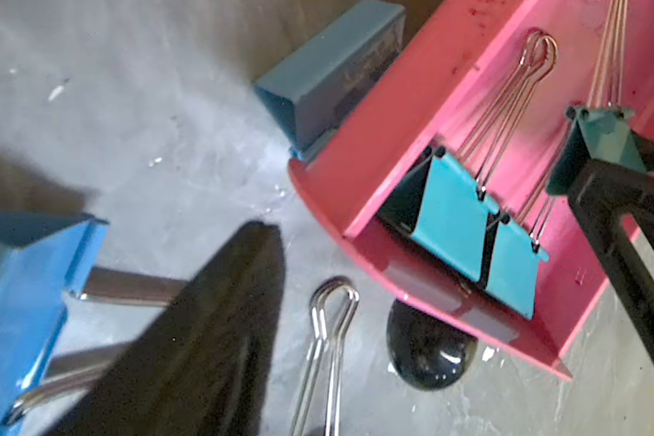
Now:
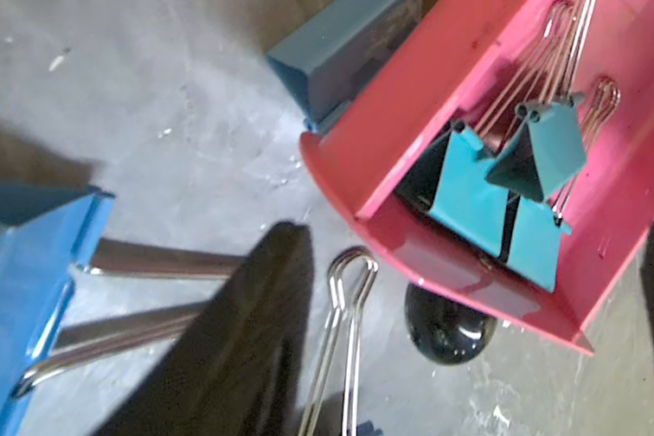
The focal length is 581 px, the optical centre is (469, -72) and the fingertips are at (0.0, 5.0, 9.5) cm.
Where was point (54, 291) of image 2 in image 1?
[48, 319]
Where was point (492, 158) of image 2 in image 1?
[472, 183]
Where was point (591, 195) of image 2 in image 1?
[567, 222]
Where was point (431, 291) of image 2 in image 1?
[414, 308]
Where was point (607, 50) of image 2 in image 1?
[579, 77]
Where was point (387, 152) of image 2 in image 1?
[372, 173]
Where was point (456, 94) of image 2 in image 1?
[437, 118]
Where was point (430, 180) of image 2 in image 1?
[411, 205]
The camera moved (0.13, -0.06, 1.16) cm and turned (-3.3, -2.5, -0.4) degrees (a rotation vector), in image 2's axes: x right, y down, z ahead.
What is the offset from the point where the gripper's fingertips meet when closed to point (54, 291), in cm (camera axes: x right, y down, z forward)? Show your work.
Same point in image 1: (48, 319)
Lens distortion: small
Without the rotation = (48, 319) rotated by (3.3, 2.5, 0.4) degrees = (97, 259)
Disparity in x = 97 - 54 = 43 px
Pixels from centre = 97 - 469 = -372 px
Depth = (focal length · move right - pixels from centre · move ahead) / disparity = (581 · 0.13 - (-372) · 1.16) / 43 = (75.53 - (-431.52)) / 43 = 507.05 / 43 = 11.8 cm
Right of the camera ≈ -8.5 cm
Down from the camera ≈ 7.0 cm
Offset = (right, down, depth) - fingertips = (-8.5, 7.0, 11.8) - (0.0, 5.0, 9.5) = (-8.5, 2.0, 2.3) cm
Would the fingertips close on that exact spot? no
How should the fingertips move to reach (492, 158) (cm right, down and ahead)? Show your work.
Same point in image 1: (472, 183)
Lens distortion: small, but non-square pixels can throw off triangulation
Depth by eye ≈ 18.6 cm
Right of the camera ≈ 0.8 cm
Down from the camera ≈ 6.9 cm
Offset = (right, down, depth) - fingertips = (0.8, 6.9, 18.6) - (0.0, 5.0, 9.5) = (0.8, 1.9, 9.1) cm
Would the fingertips close on that exact spot? no
